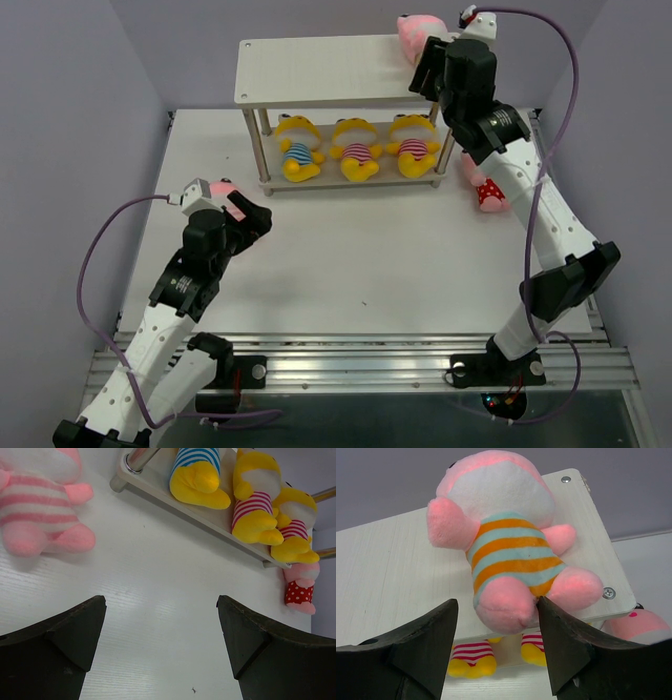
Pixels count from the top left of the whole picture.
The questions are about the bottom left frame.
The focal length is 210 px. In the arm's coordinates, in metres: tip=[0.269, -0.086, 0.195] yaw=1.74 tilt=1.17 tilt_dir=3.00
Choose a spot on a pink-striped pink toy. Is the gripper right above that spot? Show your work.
Pink-striped pink toy: at (39, 500)
Spot straight below the gripper: (91, 607)
Error right in the picture ≈ -0.080 m
Error up in the picture ≈ 0.110 m
Picture right, in the arm's axes = (cos(yaw), sin(yaw)) = (cos(1.74), sin(1.74)) = (-0.168, 0.986)
Picture up, in the arm's axes = (-sin(yaw), cos(yaw)) = (-0.986, -0.168)
Move = error right × picture right + error up × picture up = -0.080 × (-0.168, 0.986) + 0.110 × (-0.986, -0.168) = (-0.095, -0.097) m
Target = tip + move = (0.269, -0.086) + (-0.095, -0.097) = (0.174, -0.183) m
Distance to move = √((-0.095)² + (-0.097)²) = 0.136 m
Lined up (within 0.02 m)? 0.136 ≥ 0.02, so no
